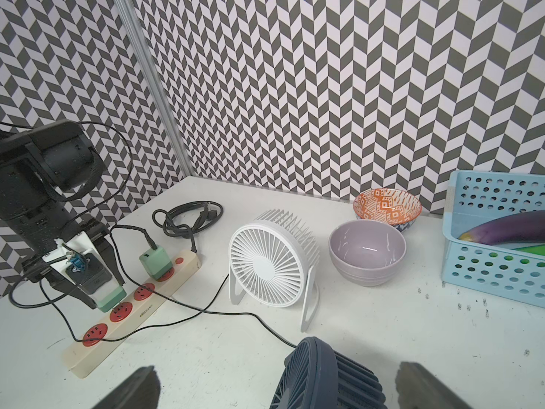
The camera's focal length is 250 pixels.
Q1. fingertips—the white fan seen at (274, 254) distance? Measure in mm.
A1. 229mm, roughly.

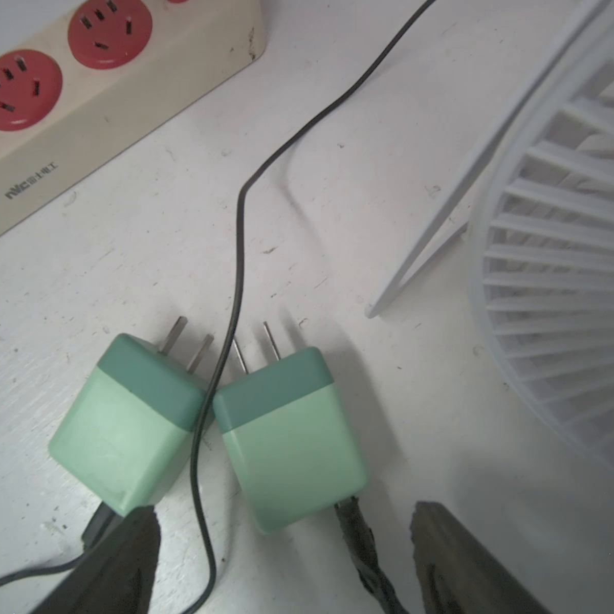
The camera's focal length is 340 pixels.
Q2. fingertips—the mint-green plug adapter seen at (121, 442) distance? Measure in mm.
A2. 51mm, roughly.

